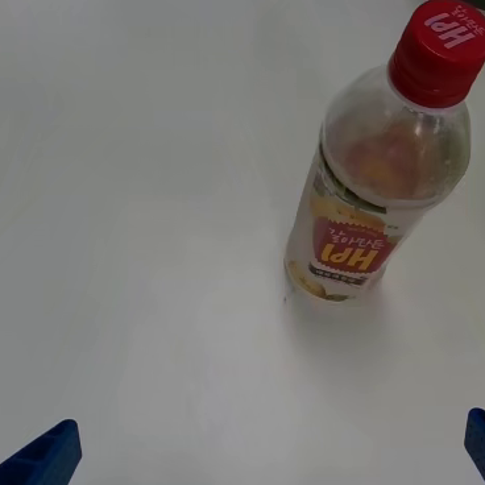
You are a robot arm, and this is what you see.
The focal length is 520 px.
Query: Which side edge of the image is the bottle seen at [384, 152] close to, left or right?
1) left
2) right
Result: 2
Query: Which would be less likely to stick out past the edges of a small coaster if placed on it, the bottle seen at [384, 152] or the red cap seen at [440, 52]?
1) the red cap
2) the bottle
Result: 1
Query: If you wanted to hide one of these under the other, which would go underneath, the bottle seen at [384, 152] or the red cap seen at [440, 52]?
1) the red cap
2) the bottle
Result: 1
Query: Pushing the bottle seen at [384, 152] from its right side in the image, would it travel toward the middle or the edge of the photo?
1) the middle
2) the edge
Result: 1
